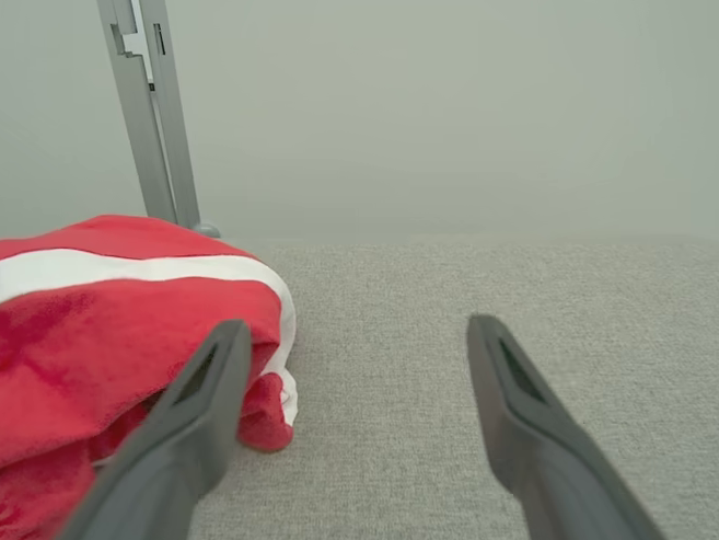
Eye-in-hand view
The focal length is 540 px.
<question>From the camera's point of view, is the spot at pixel (712,32) or the spot at pixel (289,394) farther away?</question>
<answer>The spot at pixel (712,32) is the farther one.</answer>
<question>What distance separates the spot at pixel (361,288) from the camera?</question>
<answer>It's about 363 mm away.</answer>
<question>Depth-wise, how much farther is the spot at pixel (291,187) than the spot at pixel (363,477)?</question>
<answer>Approximately 528 mm.</answer>
<question>Say the depth of the spot at pixel (430,93).</question>
<answer>The camera is 704 mm from the spot at pixel (430,93).</answer>
<question>How far from the camera would you say the spot at pixel (409,229) is?</question>
<answer>About 796 mm from the camera.</answer>
<question>Compute the norm of the vector from the spot at pixel (712,32) to the spot at pixel (289,394).</question>
<answer>Approximately 735 mm.</answer>
